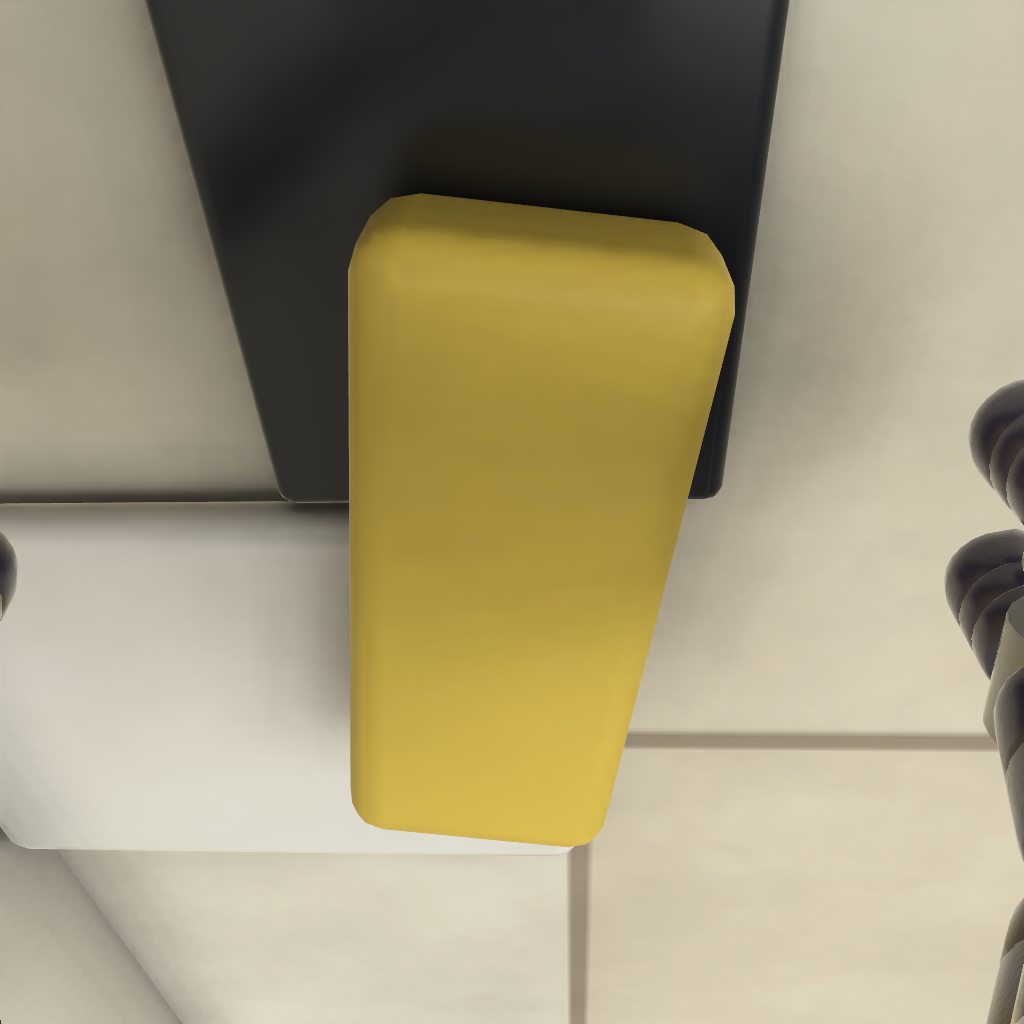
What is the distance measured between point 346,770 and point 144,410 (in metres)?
0.107

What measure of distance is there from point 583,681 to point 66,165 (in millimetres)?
122

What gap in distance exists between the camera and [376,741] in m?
0.176

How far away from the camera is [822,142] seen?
143 millimetres

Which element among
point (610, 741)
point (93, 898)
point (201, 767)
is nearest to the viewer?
point (610, 741)

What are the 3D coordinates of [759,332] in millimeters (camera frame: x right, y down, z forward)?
(45, -32, 166)

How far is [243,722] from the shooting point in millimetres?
225

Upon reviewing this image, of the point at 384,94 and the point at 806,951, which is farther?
the point at 806,951

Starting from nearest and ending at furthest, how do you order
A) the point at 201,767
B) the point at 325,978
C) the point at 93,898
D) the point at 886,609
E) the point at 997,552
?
the point at 997,552, the point at 886,609, the point at 201,767, the point at 93,898, the point at 325,978

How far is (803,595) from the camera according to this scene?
0.209m

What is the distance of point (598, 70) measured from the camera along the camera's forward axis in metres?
0.130

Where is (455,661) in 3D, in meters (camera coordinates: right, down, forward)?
(-0.010, 0.026, 0.162)

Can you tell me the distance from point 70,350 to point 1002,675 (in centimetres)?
16.4

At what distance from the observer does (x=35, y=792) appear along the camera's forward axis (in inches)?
9.82

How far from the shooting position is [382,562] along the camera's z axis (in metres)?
0.150

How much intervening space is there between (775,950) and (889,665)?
6.24 inches

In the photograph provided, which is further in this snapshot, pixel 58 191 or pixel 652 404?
pixel 58 191

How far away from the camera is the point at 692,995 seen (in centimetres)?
35.7

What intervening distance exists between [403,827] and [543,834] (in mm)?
29

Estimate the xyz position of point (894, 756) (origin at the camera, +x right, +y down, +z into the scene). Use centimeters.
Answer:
(10.3, 6.6, 24.9)

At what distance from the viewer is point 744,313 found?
15.6 centimetres

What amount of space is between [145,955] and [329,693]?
21.1 centimetres

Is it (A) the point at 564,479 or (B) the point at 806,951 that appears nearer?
(A) the point at 564,479
